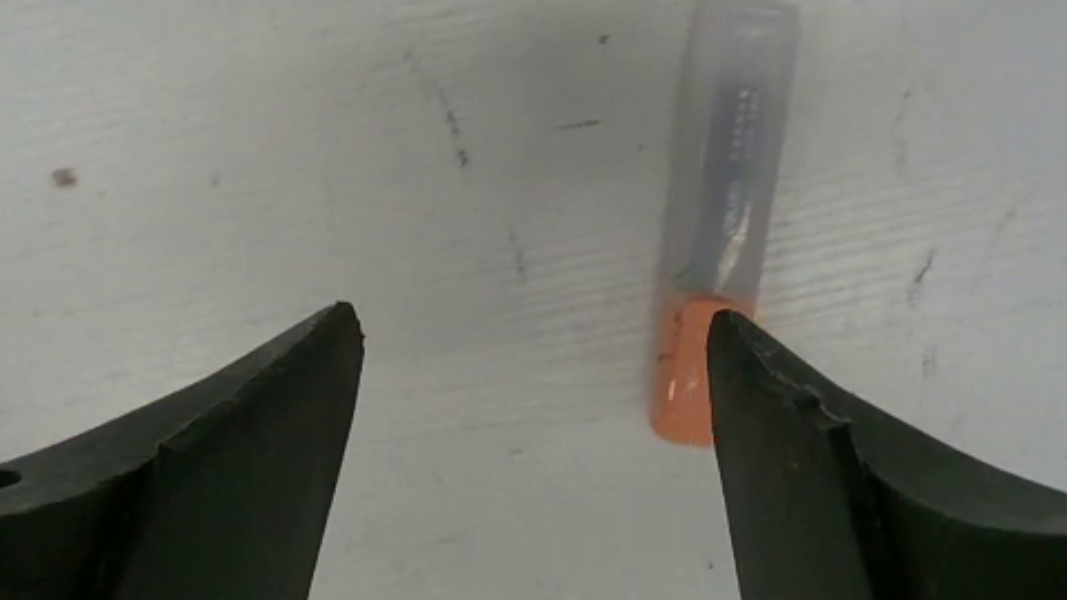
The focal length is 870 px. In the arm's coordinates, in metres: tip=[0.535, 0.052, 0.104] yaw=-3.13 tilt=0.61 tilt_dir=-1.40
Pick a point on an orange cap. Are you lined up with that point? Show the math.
Orange cap: pixel (683, 376)
Where the gripper would land, going straight down: (579, 209)
Error right in the image: about 0.030 m
Error up in the image: about -0.042 m
Image right, in the arm's axes = (cos(yaw), sin(yaw)) = (cos(-3.13), sin(-3.13)) = (-1.000, -0.012)
Image up, in the arm's axes = (-sin(yaw), cos(yaw)) = (0.012, -1.000)
Move = error right * image right + error up * image up = 0.030 * (-1.000, -0.012) + (-0.042) * (0.012, -1.000) = (-0.031, 0.042) m
Goal = tip + move = (0.535, 0.052) + (-0.031, 0.042) = (0.504, 0.094) m
Length of the move = sqrt((-0.031)^2 + 0.042^2) = 0.052 m
Lined up (within 0.02 m)? 0.052 >= 0.02, so no
